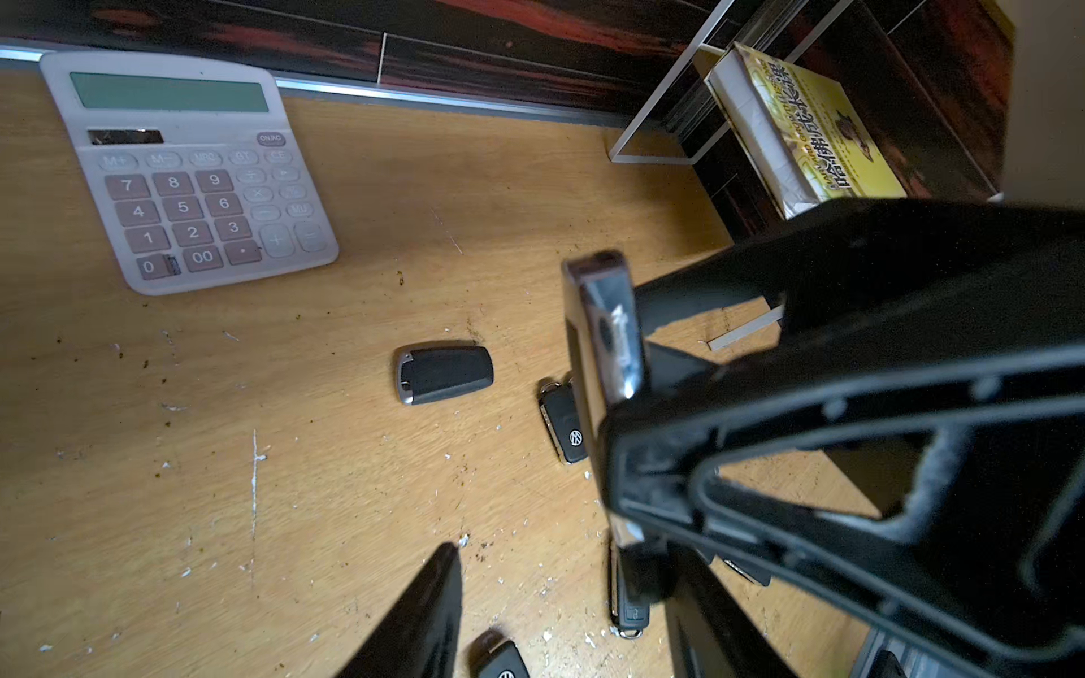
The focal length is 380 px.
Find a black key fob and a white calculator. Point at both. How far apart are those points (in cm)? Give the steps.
Black key fob: at (443, 373), depth ≈ 29.8 cm
White calculator: at (187, 170), depth ≈ 25.6 cm
Gap across the image ≈ 20.8 cm
Depth gap = 29.8 − 25.6 = 4.2 cm
Straight-line distance = √(gap across the image² + depth gap²) = √(20.8² + 4.2²) = 21.2 cm
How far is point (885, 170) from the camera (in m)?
0.467
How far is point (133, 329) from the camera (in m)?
0.231
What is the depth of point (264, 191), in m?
0.276
